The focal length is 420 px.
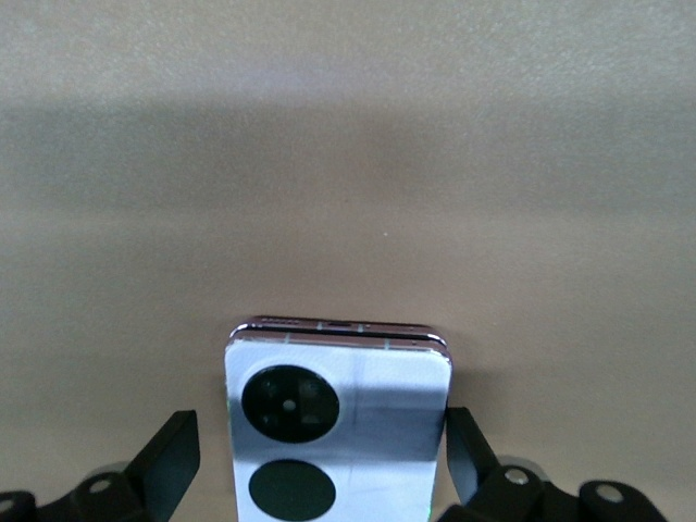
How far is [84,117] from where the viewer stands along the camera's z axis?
0.127m

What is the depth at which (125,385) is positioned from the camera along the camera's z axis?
0.535ft

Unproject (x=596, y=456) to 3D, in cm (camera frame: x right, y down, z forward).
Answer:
(9.6, 7.6, 16.3)

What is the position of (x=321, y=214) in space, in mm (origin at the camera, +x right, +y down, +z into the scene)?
(-9, -15, 134)

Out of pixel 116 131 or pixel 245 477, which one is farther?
pixel 245 477

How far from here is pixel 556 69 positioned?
0.116m

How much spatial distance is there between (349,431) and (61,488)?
139mm

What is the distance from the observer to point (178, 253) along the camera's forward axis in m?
0.142

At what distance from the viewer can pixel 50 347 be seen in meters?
0.158

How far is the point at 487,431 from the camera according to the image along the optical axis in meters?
0.162

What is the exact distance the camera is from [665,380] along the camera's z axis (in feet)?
0.491

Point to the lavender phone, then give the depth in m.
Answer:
(338, 436), 0.143 m

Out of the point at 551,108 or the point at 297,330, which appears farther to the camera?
the point at 297,330

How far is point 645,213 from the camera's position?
12.9 cm

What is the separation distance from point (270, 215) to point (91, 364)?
0.311 feet

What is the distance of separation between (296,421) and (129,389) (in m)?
0.072

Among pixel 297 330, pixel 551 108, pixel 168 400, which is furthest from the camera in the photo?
pixel 168 400

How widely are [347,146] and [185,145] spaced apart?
0.050 m
